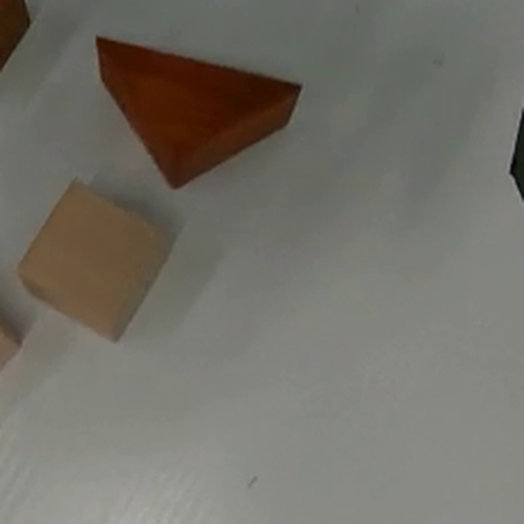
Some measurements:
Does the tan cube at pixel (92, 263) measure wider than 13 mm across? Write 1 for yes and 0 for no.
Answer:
1
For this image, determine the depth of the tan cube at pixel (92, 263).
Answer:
~232 mm.
